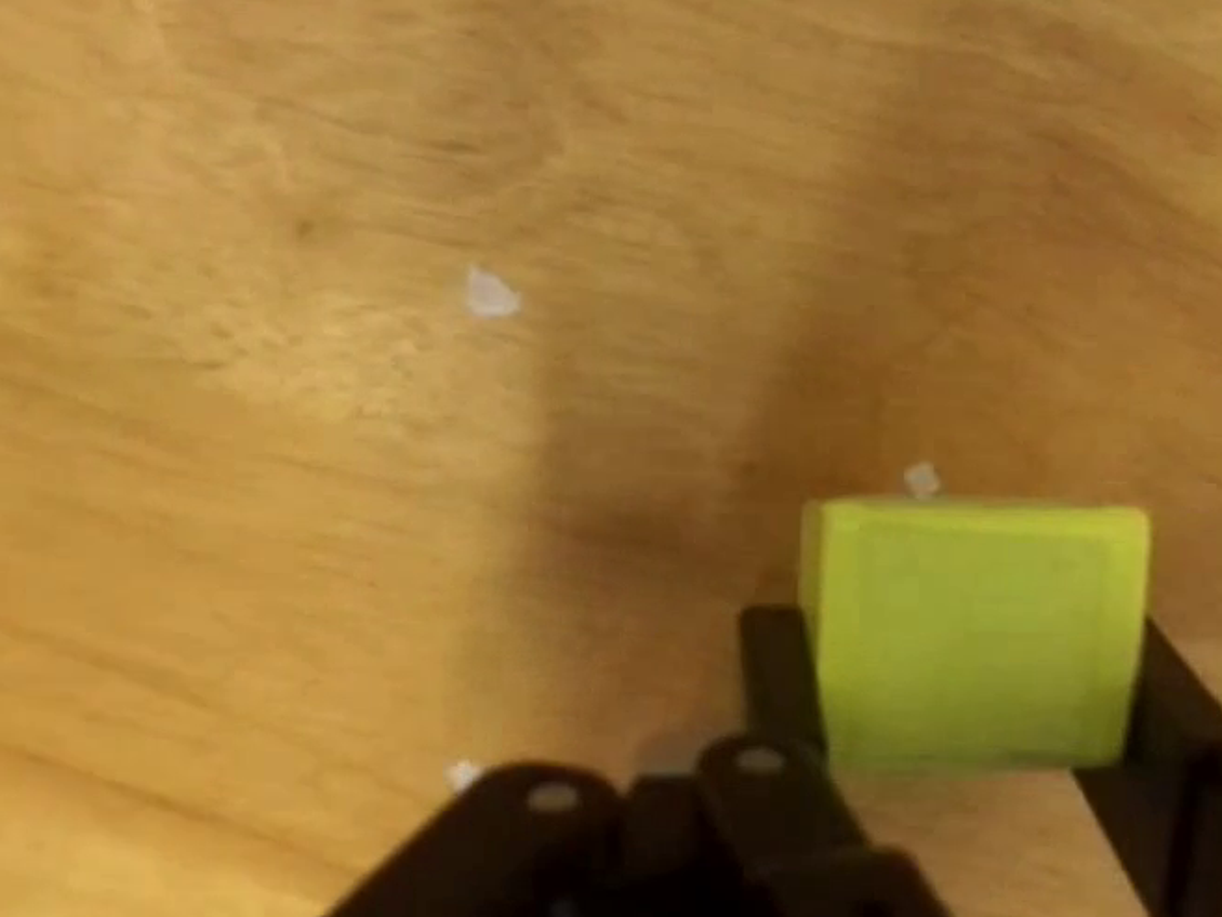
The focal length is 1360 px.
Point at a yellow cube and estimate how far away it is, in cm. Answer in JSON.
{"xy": [979, 633], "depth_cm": 15.0}
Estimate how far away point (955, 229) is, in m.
0.179
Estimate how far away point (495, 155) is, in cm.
17.8
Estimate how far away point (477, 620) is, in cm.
20.1
